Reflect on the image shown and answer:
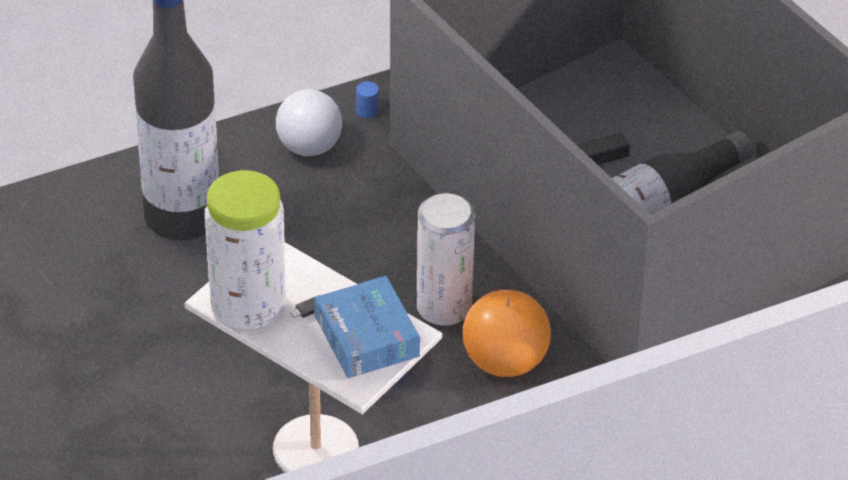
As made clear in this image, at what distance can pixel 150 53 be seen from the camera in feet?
9.29

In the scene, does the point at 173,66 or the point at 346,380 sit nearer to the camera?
the point at 346,380

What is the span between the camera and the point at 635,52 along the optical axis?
10.389 feet

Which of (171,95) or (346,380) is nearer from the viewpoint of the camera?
(346,380)

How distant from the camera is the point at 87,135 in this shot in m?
4.34

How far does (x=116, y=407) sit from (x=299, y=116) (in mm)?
374

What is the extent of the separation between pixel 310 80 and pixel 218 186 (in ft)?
6.12

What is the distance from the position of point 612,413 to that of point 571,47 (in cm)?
81.1

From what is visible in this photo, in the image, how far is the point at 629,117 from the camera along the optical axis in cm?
309.8

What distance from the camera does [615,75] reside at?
3.14 metres

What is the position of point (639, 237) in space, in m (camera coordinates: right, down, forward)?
(0.193, -0.002, 2.711)

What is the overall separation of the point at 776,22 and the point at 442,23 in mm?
326

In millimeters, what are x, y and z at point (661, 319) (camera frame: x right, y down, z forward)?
(220, 74, 2800)

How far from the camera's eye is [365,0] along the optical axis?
179.27 inches

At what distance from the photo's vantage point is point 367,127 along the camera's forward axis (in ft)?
10.13

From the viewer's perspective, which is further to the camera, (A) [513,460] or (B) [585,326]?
(B) [585,326]

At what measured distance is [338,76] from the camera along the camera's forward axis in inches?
174.66
